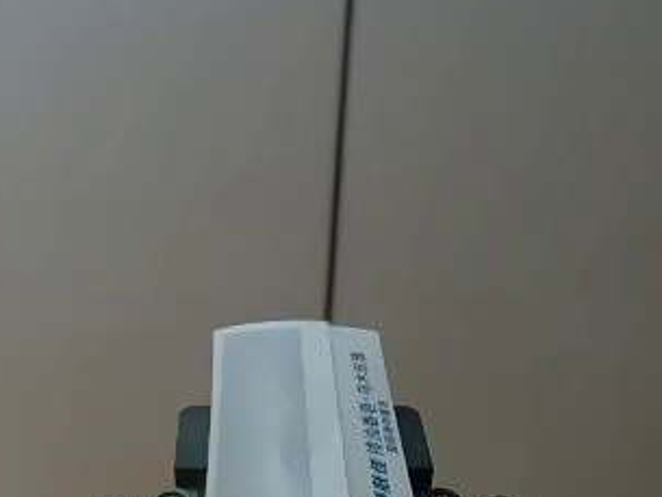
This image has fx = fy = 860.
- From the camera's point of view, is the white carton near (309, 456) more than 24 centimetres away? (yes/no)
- no
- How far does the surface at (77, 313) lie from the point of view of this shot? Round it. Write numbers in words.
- forty centimetres
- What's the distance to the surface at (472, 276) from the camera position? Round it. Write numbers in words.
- forty-four centimetres
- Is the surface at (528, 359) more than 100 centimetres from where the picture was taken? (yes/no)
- no
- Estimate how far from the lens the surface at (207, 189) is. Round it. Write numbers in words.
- forty-one centimetres
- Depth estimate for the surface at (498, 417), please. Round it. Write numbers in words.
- forty-five centimetres
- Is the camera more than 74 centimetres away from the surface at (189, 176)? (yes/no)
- no
